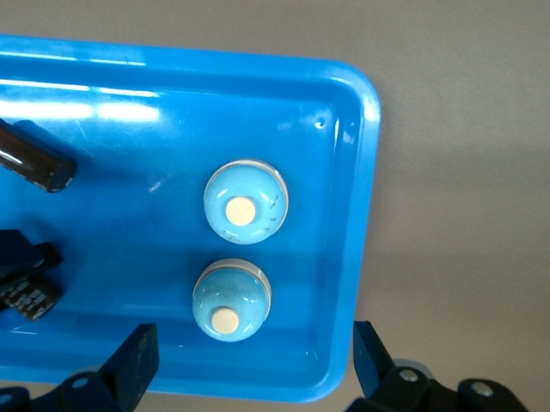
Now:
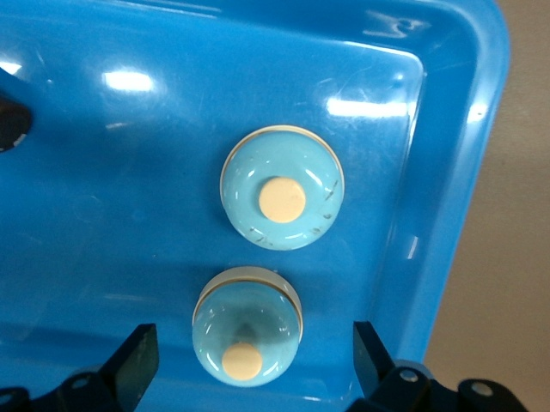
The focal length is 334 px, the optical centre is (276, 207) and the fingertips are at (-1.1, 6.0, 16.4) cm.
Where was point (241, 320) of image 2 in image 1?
[223, 294]
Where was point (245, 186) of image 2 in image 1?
[217, 203]
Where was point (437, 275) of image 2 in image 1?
[355, 254]
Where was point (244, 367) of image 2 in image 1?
[226, 325]
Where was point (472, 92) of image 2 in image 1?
[361, 131]
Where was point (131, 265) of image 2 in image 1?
[148, 262]
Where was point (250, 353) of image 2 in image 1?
[230, 314]
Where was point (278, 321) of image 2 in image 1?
[249, 293]
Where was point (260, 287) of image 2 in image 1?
[236, 271]
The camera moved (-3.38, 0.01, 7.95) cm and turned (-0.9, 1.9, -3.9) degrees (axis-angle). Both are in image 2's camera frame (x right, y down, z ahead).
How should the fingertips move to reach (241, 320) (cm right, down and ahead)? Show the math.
Same point in image 1: (223, 294)
Lens distortion: small
Corrected for the turn = (223, 294) rotated by (0.9, -1.9, 3.9) degrees = (206, 285)
Shift in x = 206 - 241 = -35 px
Pixels from centre = 206 - 276 = -70 px
Depth = (focal length * move right - pixels from centre * move ahead) / shift = (334 * (-3.38) - (-70) * 7.95) / (-35) = (-1128.92 - (-556.5)) / (-35) = -572.42 / (-35) = 16.4 cm
Right of the camera = (x - centre x) * depth / focal length = (241 - 276) * 16.4 / 334 = -1.7 cm
Down from the camera = (y - centre y) * depth / focal length = (320 - 207) * 16.4 / 334 = 5.5 cm
Offset = (right, down, depth) - fingertips = (-1.7, 5.5, 16.4) - (-1.1, 6.0, 16.4) = (-0.6, -0.5, 0.0) cm
Between the fingers? yes
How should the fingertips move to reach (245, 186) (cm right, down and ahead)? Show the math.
Same point in image 1: (217, 203)
Lens distortion: small
Corrected for the turn = (217, 203) rotated by (0.9, -1.9, 3.9) degrees = (206, 193)
Shift in x = 206 - 245 = -39 px
Pixels from centre = 206 - 276 = -70 px
Depth = (focal length * move right - pixels from centre * move ahead) / shift = (334 * (-3.38) - (-70) * 7.95) / (-39) = (-1128.92 - (-556.5)) / (-39) = -572.42 / (-39) = 14.7 cm
Right of the camera = (x - centre x) * depth / focal length = (245 - 276) * 14.7 / 334 = -1.4 cm
Down from the camera = (y - centre y) * depth / focal length = (186 - 207) * 14.7 / 334 = -0.9 cm
Offset = (right, down, depth) - fingertips = (-1.4, -0.9, 14.7) - (-1.1, 6.0, 16.4) = (-0.3, -6.9, -1.7) cm
Between the fingers? no
